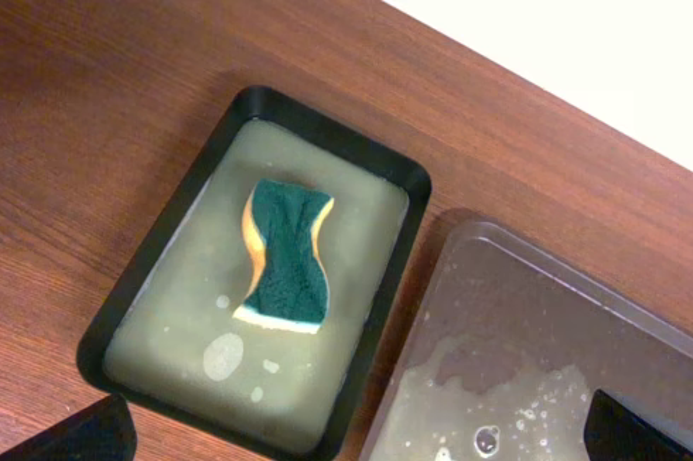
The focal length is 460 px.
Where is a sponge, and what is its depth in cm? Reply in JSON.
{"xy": [287, 209], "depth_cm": 37.1}
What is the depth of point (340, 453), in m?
0.355
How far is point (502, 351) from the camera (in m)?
0.422
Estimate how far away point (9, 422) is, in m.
0.300
